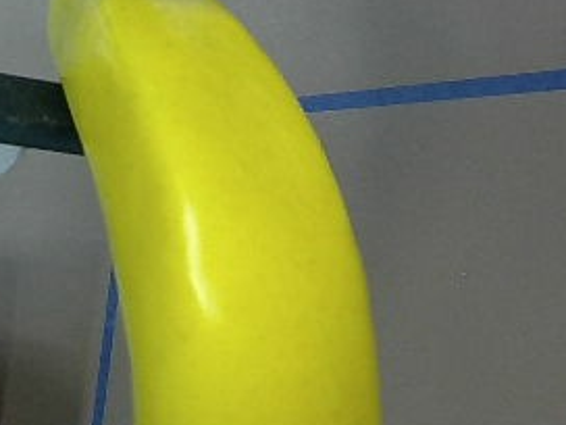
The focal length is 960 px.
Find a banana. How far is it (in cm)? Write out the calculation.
Position in the image: (234, 242)
Endpoints: (121, 288), (355, 252)
Apparent span = √((355 - 121)² + (288 - 252)²) = 237 px
True span ≈ 3.9 cm
Distance = focal length × true span / apparent span = 960 × 3.9 / 237 = 15.8 cm
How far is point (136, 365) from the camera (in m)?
0.15
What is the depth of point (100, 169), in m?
0.18
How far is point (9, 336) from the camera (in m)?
0.71
